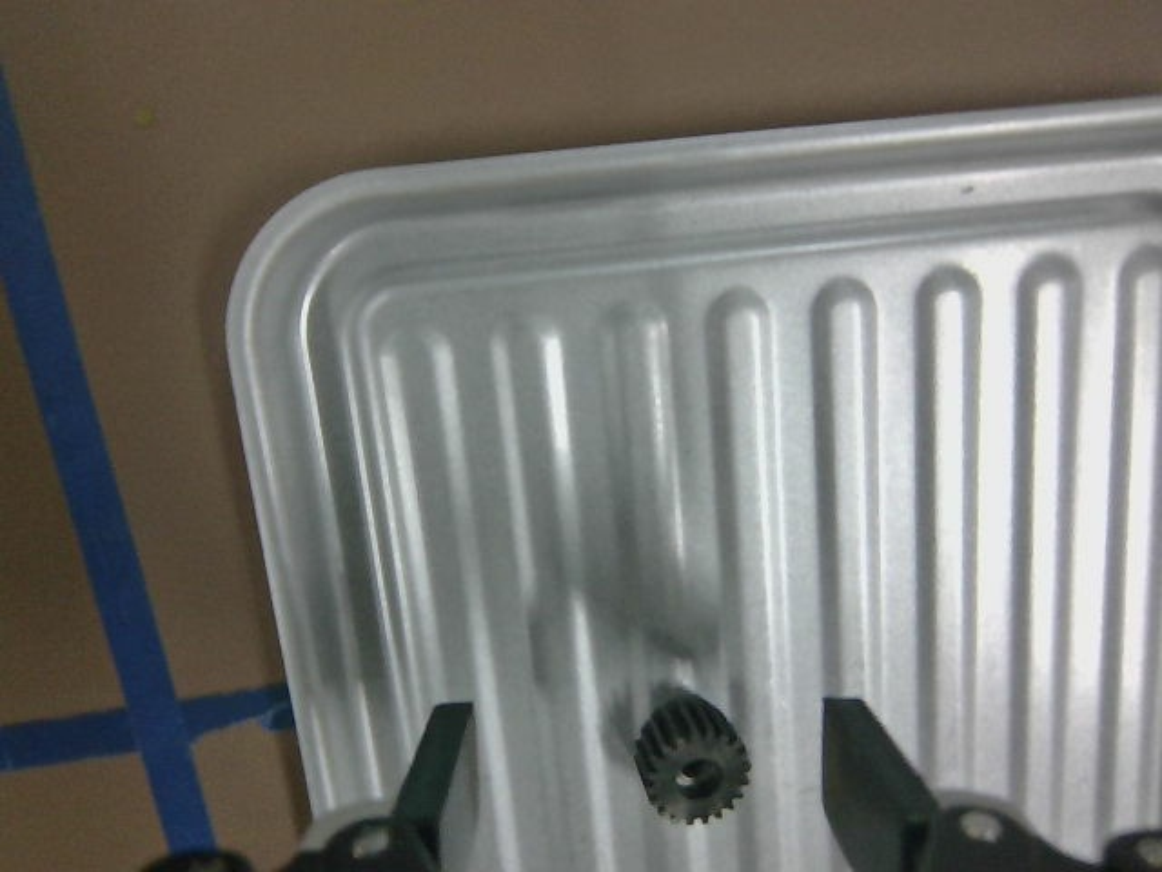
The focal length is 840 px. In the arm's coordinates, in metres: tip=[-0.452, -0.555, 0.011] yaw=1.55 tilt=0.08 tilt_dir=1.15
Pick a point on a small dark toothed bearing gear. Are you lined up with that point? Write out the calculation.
Small dark toothed bearing gear: pixel (692, 762)
Where the gripper would land: (636, 702)
Error right in the picture ≈ 0.010 m
Error up in the picture ≈ -0.010 m
Picture right, in the arm's axes = (cos(yaw), sin(yaw)) = (cos(1.55), sin(1.55)) = (0.021, 1.000)
Picture up, in the arm's axes = (-sin(yaw), cos(yaw)) = (-1.000, 0.021)
Move = error right * picture right + error up * picture up = 0.010 * (0.021, 1.000) + (-0.010) * (-1.000, 0.021) = (0.010, 0.010) m
Goal = tip + move = (-0.452, -0.555) + (0.010, 0.010) = (-0.442, -0.545) m
Length of the move = sqrt(0.010^2 + 0.010^2) = 0.014 m
Lined up (within 0.02 m)? 0.014 < 0.02, so yes
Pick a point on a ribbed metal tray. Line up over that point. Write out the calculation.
Ribbed metal tray: pixel (765, 422)
Where the gripper would land: (636, 702)
Error right in the picture ≈ 0.026 m
Error up in the picture ≈ 0.058 m
Picture right, in the arm's axes = (cos(yaw), sin(yaw)) = (cos(1.55), sin(1.55)) = (0.021, 1.000)
Picture up, in the arm's axes = (-sin(yaw), cos(yaw)) = (-1.000, 0.021)
Move = error right * picture right + error up * picture up = 0.026 * (0.021, 1.000) + 0.058 * (-1.000, 0.021) = (-0.057, 0.027) m
Goal = tip + move = (-0.452, -0.555) + (-0.057, 0.027) = (-0.509, -0.528) m
Length of the move = sqrt((-0.057)^2 + 0.027^2) = 0.063 m
Already lined up (within 0.02 m)? 0.063 >= 0.02, so no
